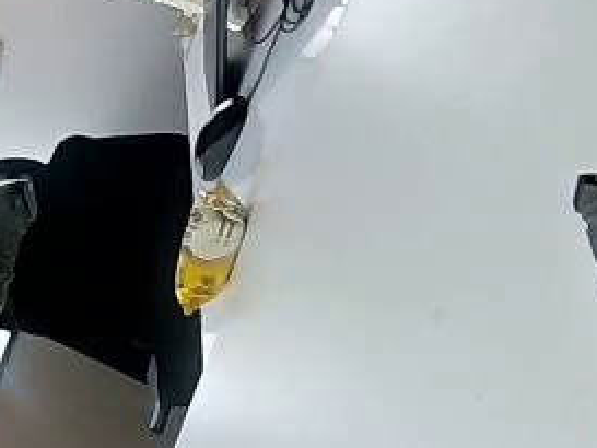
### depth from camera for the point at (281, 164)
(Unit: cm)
52cm.

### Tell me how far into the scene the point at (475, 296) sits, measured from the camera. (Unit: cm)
23cm.

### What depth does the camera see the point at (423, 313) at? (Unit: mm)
262mm.

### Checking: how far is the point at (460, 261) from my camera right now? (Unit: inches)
10in.

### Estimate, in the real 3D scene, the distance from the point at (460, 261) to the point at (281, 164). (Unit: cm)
28cm.

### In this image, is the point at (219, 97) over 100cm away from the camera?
No.

